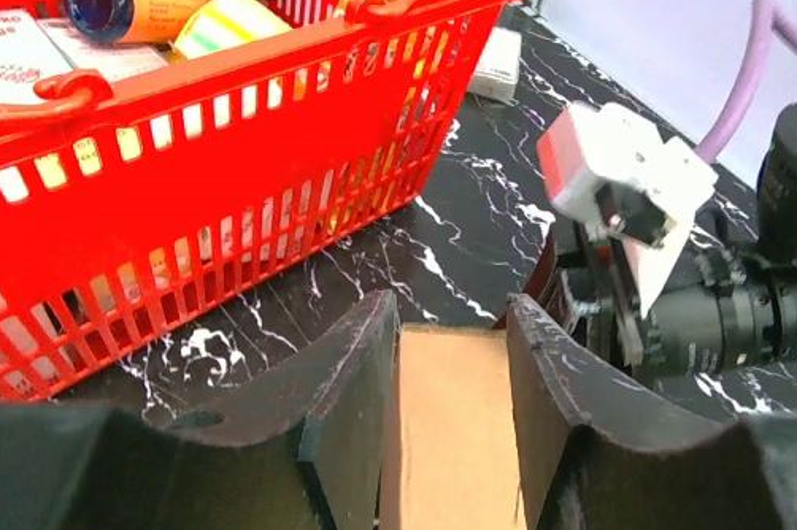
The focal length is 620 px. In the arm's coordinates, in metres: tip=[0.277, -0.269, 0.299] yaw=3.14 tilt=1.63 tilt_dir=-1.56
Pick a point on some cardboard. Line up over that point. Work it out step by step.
Cardboard: pixel (451, 510)
Where the gripper would land: (384, 491)
Error right in the picture ≈ 0.025 m
Error up in the picture ≈ -0.006 m
Picture right, in the arm's axes = (cos(yaw), sin(yaw)) = (cos(3.14), sin(3.14)) = (-1.000, 0.002)
Picture up, in the arm's axes = (-sin(yaw), cos(yaw)) = (-0.002, -1.000)
Move = error right × picture right + error up × picture up = 0.025 × (-1.000, 0.002) + (-0.006) × (-0.002, -1.000) = (-0.025, 0.006) m
Goal = tip + move = (0.277, -0.269) + (-0.025, 0.006) = (0.252, -0.263) m
Length of the move = √((-0.025)² + 0.006²) = 0.026 m
Already lined up (within 0.02 m)? 0.026 ≥ 0.02, so no
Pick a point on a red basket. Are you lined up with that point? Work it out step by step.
Red basket: pixel (116, 208)
Where the gripper would land: (384, 491)
Error right in the picture ≈ -0.144 m
Error up in the picture ≈ 0.128 m
Picture right, in the arm's axes = (cos(yaw), sin(yaw)) = (cos(3.14), sin(3.14)) = (-1.000, 0.002)
Picture up, in the arm's axes = (-sin(yaw), cos(yaw)) = (-0.002, -1.000)
Move = error right × picture right + error up × picture up = -0.144 × (-1.000, 0.002) + 0.128 × (-0.002, -1.000) = (0.144, -0.128) m
Goal = tip + move = (0.277, -0.269) + (0.144, -0.128) = (0.421, -0.397) m
Length of the move = √(0.144² + (-0.128)²) = 0.193 m
Lined up (within 0.02 m)? 0.193 ≥ 0.02, so no
